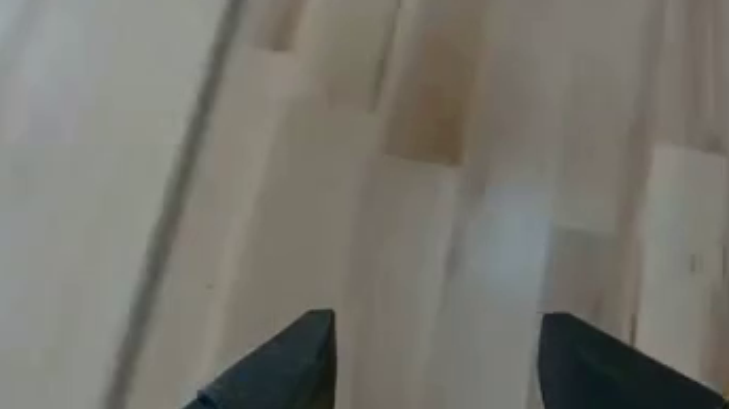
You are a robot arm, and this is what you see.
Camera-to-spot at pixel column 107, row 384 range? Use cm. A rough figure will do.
15cm
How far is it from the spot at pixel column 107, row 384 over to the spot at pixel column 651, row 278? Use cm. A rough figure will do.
24cm
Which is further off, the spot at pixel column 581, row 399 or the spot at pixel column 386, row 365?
The spot at pixel column 386, row 365
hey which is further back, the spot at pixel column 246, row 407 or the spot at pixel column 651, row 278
The spot at pixel column 651, row 278
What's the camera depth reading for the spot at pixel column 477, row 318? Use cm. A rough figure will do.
30cm
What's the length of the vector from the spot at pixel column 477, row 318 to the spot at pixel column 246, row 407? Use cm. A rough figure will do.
23cm
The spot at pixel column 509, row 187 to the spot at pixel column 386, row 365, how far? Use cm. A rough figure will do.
10cm
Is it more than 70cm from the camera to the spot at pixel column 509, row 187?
Nope
